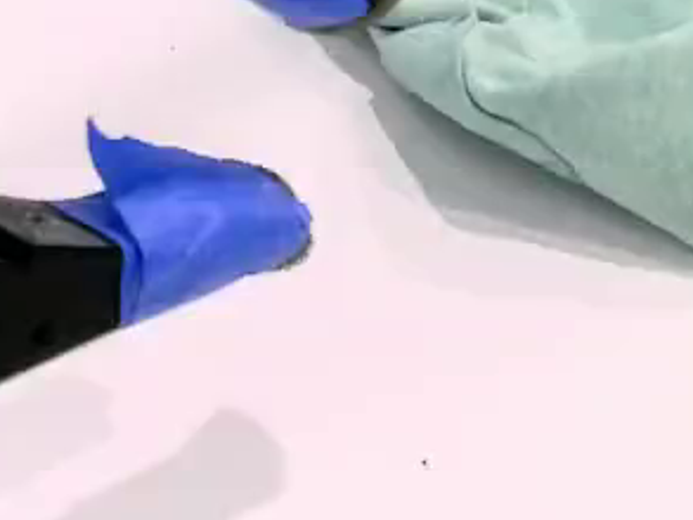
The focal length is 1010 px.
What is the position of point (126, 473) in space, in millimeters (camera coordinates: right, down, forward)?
(-34, 36, 161)

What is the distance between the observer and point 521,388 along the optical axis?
17.1cm

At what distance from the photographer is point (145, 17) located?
27.3 cm

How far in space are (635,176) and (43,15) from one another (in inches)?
6.74

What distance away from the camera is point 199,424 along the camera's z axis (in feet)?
0.55

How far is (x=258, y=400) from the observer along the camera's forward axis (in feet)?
0.56

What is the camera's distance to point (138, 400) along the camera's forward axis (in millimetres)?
172

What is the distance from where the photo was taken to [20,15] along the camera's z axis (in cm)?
27.6

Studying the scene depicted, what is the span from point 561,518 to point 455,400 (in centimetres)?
2.8

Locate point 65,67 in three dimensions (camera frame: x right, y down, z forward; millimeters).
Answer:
(-69, -53, 254)

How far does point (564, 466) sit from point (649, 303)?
1.68 inches

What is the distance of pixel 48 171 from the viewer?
220 mm

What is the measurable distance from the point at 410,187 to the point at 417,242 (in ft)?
0.06

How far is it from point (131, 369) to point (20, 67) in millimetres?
115

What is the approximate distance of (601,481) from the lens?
6.16 inches

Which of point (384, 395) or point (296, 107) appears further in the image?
point (296, 107)

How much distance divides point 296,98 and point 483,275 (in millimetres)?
77

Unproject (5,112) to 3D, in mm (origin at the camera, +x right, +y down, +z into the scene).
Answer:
(-78, -38, 239)

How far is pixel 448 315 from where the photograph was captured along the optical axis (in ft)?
0.60
